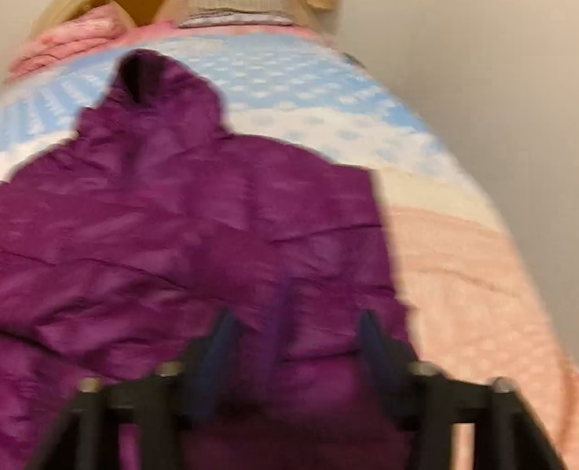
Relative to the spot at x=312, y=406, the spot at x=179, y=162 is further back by 12.3 cm.
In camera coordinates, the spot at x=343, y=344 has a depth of 15.0 cm.
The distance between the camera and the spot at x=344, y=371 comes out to 14.1 cm.
